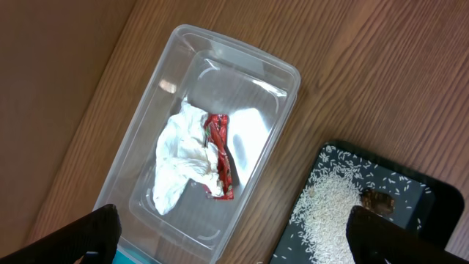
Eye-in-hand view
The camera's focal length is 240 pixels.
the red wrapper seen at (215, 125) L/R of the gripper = left
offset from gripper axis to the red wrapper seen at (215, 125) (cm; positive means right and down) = -2.9, 8.2
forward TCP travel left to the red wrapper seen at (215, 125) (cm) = 28.5
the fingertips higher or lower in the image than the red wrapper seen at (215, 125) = lower
